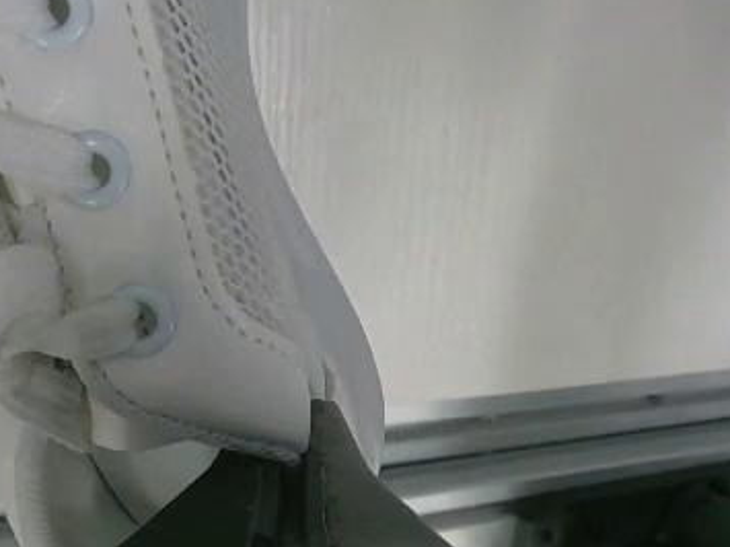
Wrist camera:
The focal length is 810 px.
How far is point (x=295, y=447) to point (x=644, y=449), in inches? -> about 12.2in
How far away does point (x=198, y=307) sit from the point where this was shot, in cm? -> about 10.0cm
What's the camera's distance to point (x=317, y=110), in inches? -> about 10.1in
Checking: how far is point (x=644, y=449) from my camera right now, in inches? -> about 15.0in
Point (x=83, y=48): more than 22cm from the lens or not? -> nope
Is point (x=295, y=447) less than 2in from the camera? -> nope
